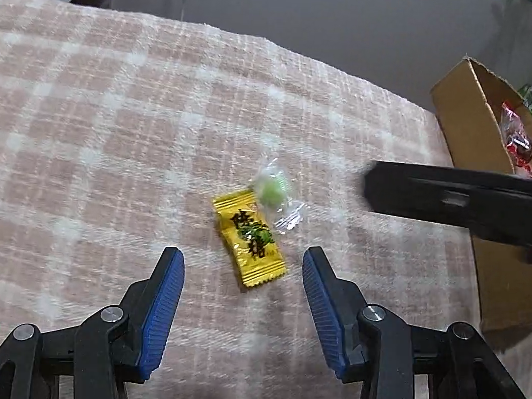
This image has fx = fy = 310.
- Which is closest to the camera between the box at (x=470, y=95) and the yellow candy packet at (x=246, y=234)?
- The yellow candy packet.
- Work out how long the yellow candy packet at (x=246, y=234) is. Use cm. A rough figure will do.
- 5 cm.
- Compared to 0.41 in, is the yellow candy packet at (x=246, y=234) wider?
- Yes.
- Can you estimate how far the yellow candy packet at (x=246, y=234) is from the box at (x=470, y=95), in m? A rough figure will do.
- 0.24 m.
